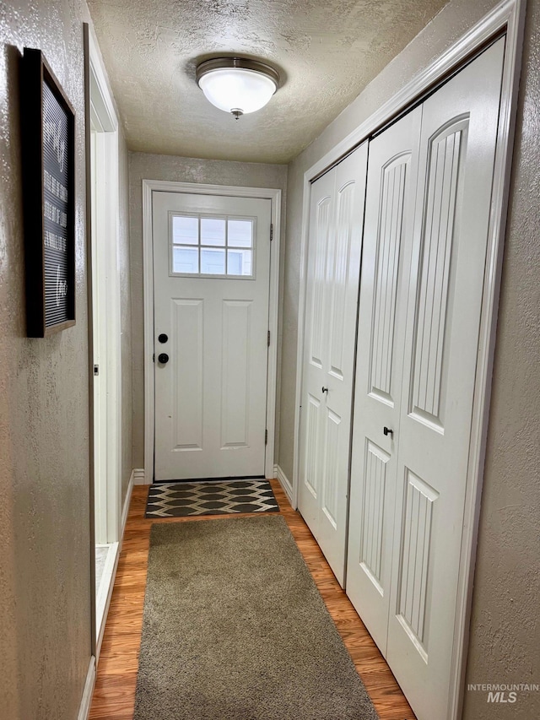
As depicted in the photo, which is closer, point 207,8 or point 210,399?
point 207,8

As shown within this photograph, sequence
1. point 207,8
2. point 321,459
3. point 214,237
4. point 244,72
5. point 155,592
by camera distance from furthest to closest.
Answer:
1. point 214,237
2. point 321,459
3. point 155,592
4. point 244,72
5. point 207,8

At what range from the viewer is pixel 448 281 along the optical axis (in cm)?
140

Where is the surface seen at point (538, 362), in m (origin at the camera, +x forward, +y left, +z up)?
(1.03, -0.59, -0.01)

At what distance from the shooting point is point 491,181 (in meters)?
1.19

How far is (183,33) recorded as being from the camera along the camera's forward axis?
163 centimetres

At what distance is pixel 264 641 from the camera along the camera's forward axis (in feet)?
6.22

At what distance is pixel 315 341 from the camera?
8.98 ft

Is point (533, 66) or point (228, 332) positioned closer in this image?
point (533, 66)

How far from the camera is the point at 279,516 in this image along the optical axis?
2.98m

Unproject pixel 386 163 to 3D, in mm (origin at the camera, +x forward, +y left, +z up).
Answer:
(1842, -451, 764)

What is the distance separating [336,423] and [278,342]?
1255 mm

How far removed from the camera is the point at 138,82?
2035mm

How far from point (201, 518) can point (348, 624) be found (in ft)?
3.95

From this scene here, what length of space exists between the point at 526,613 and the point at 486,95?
4.14 feet

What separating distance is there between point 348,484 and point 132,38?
1.99 m

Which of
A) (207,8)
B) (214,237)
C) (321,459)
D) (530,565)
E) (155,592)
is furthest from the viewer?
(214,237)

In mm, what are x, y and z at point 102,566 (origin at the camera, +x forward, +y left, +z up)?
(2229, 788, -972)

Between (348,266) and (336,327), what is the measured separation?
32cm

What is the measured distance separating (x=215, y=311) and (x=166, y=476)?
4.14ft

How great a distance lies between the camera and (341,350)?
2299 mm

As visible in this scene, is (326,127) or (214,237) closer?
(326,127)

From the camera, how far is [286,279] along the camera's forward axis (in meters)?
3.39
